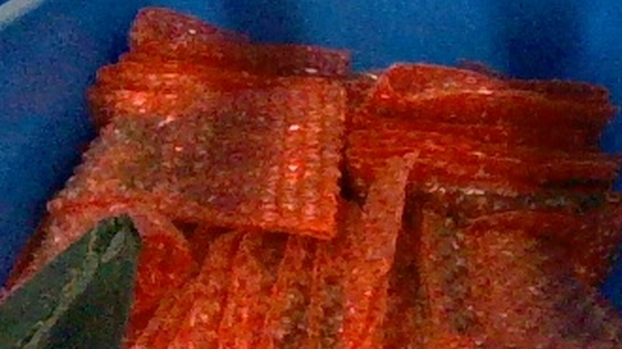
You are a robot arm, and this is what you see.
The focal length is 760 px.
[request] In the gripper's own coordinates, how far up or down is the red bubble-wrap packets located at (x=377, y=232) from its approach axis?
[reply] down by 15.6 cm
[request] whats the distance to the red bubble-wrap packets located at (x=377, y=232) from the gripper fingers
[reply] roughly 23.6 cm
